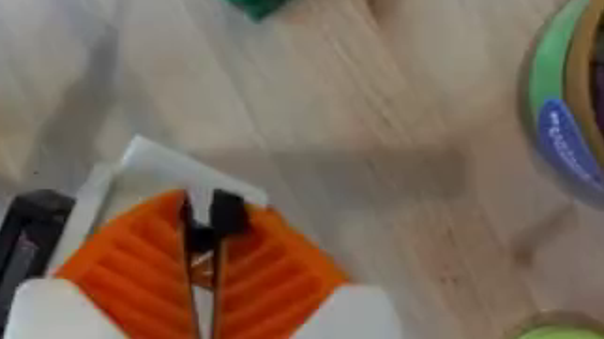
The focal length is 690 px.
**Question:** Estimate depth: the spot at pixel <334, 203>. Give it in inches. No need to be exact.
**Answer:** 17

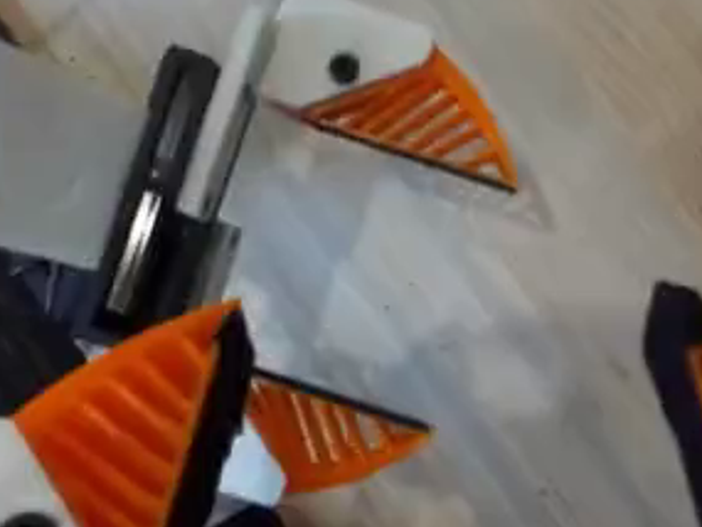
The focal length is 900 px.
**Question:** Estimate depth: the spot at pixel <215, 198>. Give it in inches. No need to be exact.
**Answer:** 12

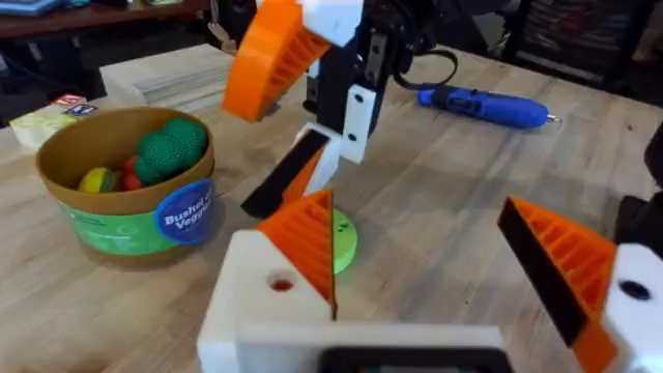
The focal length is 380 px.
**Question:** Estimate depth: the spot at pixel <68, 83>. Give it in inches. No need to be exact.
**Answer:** 55

